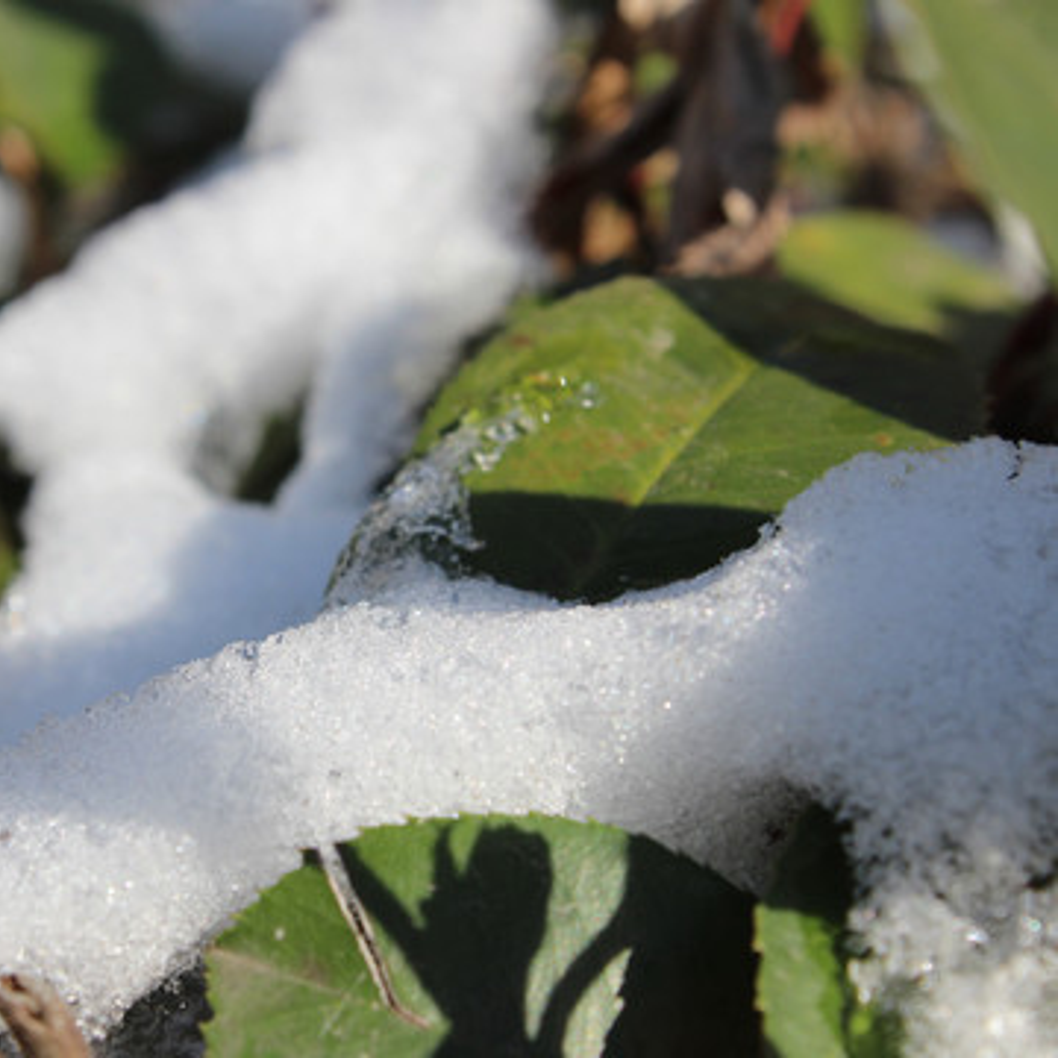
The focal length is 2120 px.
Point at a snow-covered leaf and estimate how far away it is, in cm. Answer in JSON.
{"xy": [674, 421], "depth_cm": 21.3}
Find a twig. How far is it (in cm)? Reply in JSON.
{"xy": [362, 933], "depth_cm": 17.5}
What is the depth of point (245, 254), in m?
0.28
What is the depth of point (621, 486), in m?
0.21
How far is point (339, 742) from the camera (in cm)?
18.6
